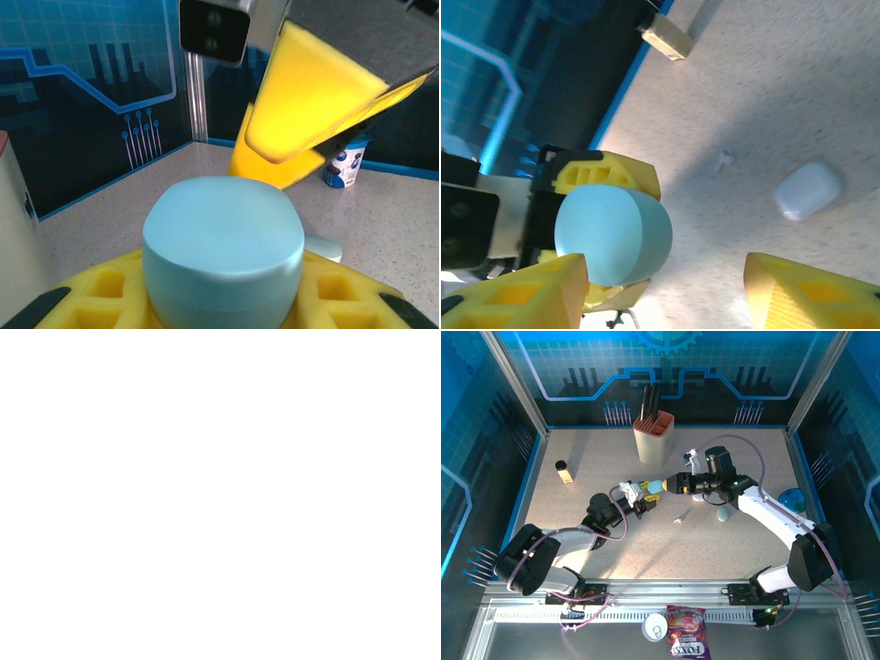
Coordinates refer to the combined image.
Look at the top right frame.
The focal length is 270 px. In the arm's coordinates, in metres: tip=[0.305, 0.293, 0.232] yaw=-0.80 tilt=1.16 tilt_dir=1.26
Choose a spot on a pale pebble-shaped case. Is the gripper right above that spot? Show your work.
Pale pebble-shaped case: at (809, 190)
Spot straight below the gripper: (855, 289)
Error right in the image ≈ -0.008 m
Error up in the image ≈ 0.088 m
Image right, in the arm's axes = (cos(yaw), sin(yaw)) = (cos(-0.80), sin(-0.80)) = (0.697, -0.717)
Image up, in the arm's axes = (-sin(yaw), cos(yaw)) = (0.717, 0.697)
Move = error right · image right + error up · image up = -0.008 · (0.697, -0.717) + 0.088 · (0.717, 0.697) = (0.058, 0.067) m
New position = tip + move = (0.305, 0.293) + (0.058, 0.067) = (0.363, 0.360) m
Length of the move = √(0.058² + 0.067²) = 0.089 m
Lined up (within 0.02 m)? 0.089 ≥ 0.02, so no
